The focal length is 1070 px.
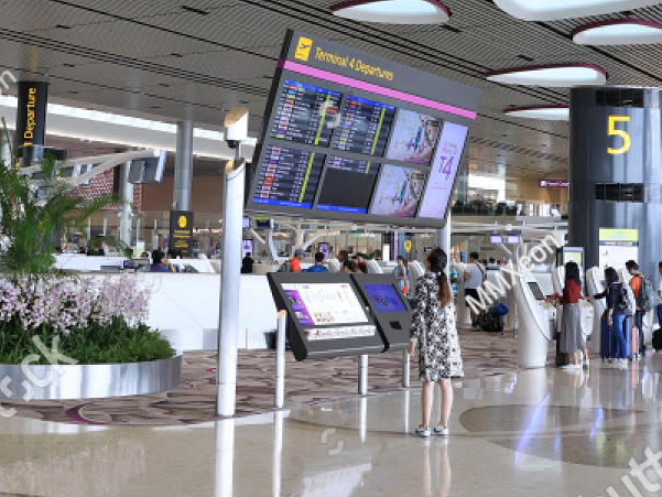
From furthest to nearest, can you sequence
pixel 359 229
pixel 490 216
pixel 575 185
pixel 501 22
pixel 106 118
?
pixel 490 216
pixel 106 118
pixel 575 185
pixel 501 22
pixel 359 229

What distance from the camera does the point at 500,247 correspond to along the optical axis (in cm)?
2667

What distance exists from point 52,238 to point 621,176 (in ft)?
50.9

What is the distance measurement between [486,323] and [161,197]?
161 feet

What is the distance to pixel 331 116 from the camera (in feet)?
32.3

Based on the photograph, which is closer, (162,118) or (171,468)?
(171,468)

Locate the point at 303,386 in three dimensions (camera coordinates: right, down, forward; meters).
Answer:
(-0.29, 1.42, 11.33)

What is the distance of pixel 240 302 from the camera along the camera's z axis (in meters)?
15.0

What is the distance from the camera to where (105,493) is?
5.73 meters

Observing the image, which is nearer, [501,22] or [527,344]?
[527,344]

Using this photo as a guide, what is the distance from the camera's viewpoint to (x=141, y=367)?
32.7 feet

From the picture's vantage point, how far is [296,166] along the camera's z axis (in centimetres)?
964

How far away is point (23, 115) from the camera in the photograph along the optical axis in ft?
93.9

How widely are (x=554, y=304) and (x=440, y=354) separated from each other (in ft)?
30.2

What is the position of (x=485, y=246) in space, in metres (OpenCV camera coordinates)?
(6.95, -0.15, 48.46)

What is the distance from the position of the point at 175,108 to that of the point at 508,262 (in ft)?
44.8

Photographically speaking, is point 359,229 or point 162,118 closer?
point 359,229

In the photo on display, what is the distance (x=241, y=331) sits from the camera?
49.9ft

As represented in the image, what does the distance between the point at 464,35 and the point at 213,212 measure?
4379 cm

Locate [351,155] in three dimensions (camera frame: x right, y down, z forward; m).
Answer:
(0.20, -0.89, 10.17)

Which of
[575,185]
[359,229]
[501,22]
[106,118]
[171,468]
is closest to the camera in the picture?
[171,468]

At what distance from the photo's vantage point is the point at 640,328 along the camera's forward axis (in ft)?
55.9

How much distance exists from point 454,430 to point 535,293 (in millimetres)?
9397
